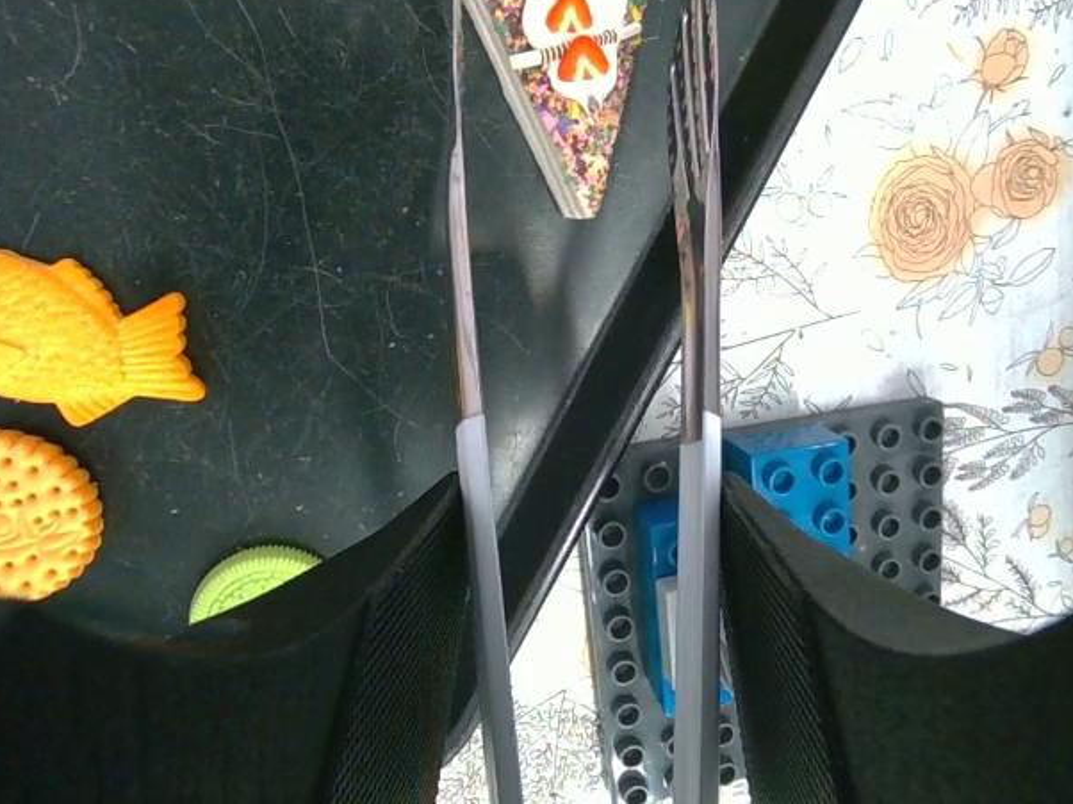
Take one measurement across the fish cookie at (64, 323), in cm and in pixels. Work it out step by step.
Physical size ≈ 3.6 cm
Opposite edges: (39, 403), (83, 266)
Apparent size = √((83 − 39)² + (403 − 266)²) = 144 px
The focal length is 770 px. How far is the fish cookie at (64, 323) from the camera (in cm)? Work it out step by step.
Depth = focal length × physical size ÷ apparent size = 770 × 3.6 ÷ 144 = 19.2 cm
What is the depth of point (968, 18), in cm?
24.2
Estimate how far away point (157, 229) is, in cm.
20.0
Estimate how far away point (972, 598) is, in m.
0.289
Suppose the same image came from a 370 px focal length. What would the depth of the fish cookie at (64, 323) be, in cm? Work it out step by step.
Depth = focal length × physical size ÷ apparent size = 370 × 3.6 ÷ 144 = 9.2 cm
